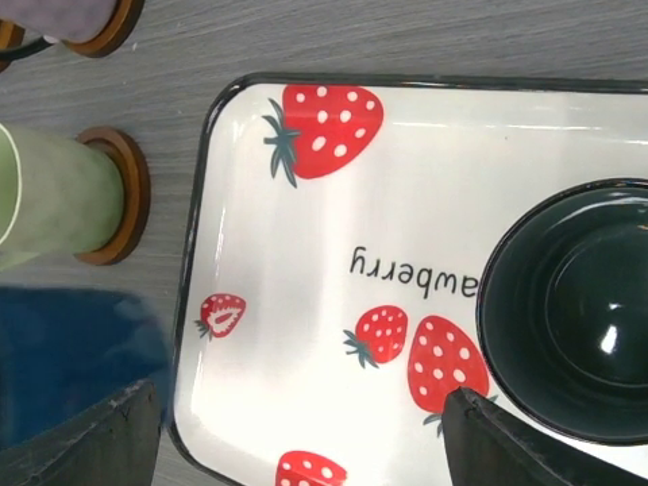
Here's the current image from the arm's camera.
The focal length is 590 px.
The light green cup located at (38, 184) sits 313 mm from the gripper's fingertips.
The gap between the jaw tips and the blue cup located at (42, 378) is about 142 mm.
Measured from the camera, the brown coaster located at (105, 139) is 454 mm away.
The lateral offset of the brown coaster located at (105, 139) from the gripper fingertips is 156 mm to the left.
